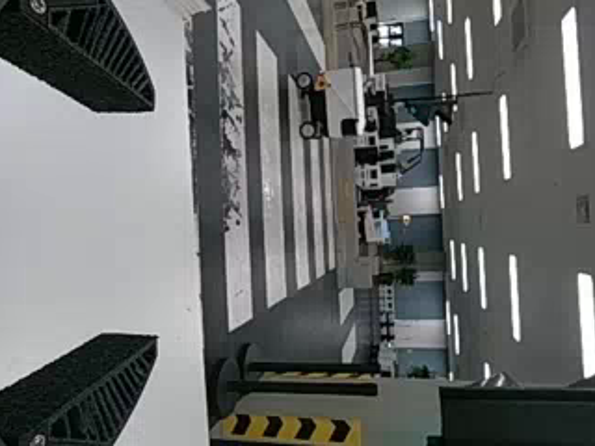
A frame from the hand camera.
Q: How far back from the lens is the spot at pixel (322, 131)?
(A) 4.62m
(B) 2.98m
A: A
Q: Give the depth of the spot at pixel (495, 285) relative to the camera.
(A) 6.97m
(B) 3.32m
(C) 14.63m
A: A
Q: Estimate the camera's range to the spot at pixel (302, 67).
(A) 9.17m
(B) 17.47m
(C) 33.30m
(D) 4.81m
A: D
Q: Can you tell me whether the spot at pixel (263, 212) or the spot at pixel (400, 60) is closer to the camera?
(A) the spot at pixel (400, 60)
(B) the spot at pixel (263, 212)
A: B
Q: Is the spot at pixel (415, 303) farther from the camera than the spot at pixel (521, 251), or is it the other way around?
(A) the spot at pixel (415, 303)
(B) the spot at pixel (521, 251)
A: A
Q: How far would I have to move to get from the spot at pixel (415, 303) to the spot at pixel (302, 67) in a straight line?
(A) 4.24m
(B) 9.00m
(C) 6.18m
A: B
